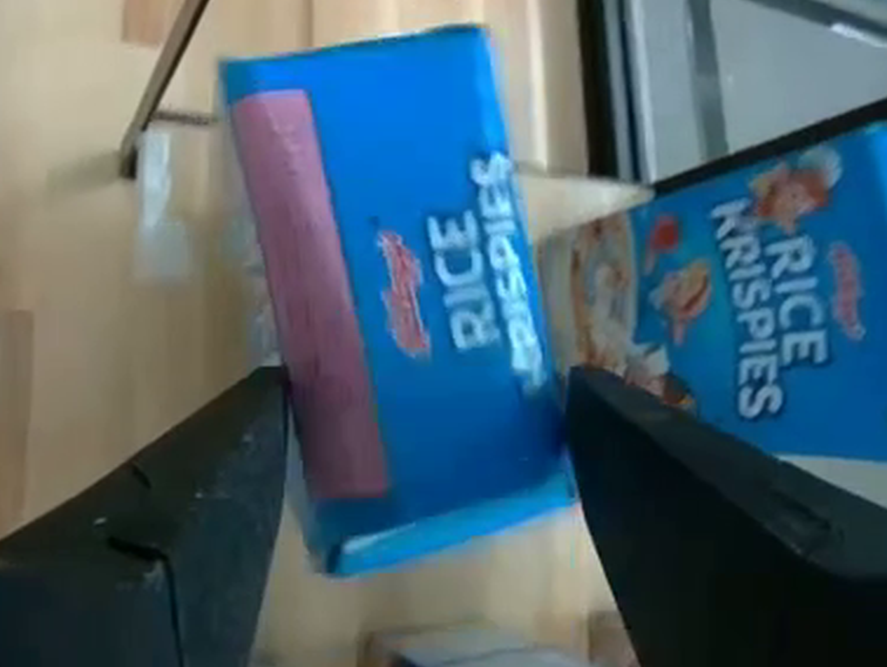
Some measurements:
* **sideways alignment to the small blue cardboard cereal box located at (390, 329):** left 0.3 in
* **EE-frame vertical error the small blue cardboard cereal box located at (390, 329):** up 0.5 in
